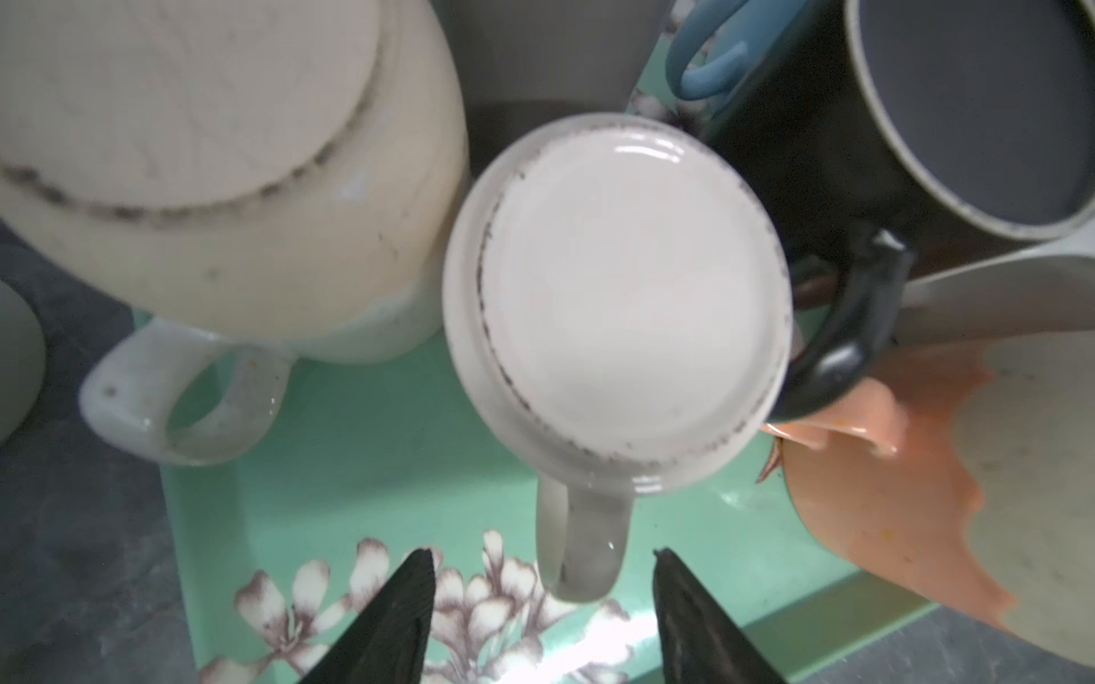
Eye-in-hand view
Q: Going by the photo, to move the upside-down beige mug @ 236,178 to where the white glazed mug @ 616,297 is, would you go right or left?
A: right
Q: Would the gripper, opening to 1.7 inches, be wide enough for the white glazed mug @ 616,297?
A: no
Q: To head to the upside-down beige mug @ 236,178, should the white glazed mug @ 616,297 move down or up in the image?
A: up
